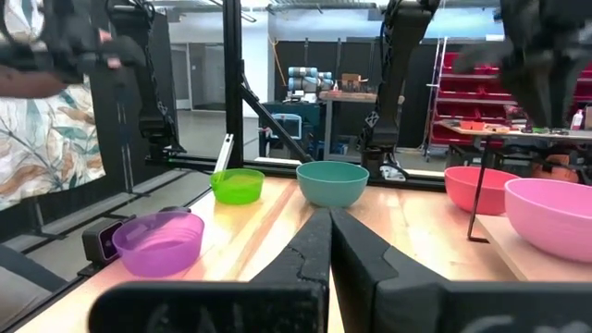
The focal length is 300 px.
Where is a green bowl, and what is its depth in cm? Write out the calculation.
Pixel: (237, 183)
Edge pixels: (212, 186), (262, 186)
Span in pixels = 262 - 212 = 50 px
Actual span ~ 10.4 cm
Distance = focal length * actual span / span in pixels = 300 * 10.4 / 50 = 62.4 cm
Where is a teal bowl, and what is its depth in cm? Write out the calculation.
Pixel: (342, 191)
Edge pixels: (299, 184), (366, 184)
Span in pixels = 366 - 299 = 67 px
Actual span ~ 13.2 cm
Distance = focal length * actual span / span in pixels = 300 * 13.2 / 67 = 59.1 cm
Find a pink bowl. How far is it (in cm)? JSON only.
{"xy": [537, 208], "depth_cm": 34.6}
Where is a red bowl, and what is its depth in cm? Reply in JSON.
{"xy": [490, 195], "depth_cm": 54.3}
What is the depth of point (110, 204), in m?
2.515
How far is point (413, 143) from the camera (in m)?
4.469
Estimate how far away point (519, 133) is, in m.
2.635
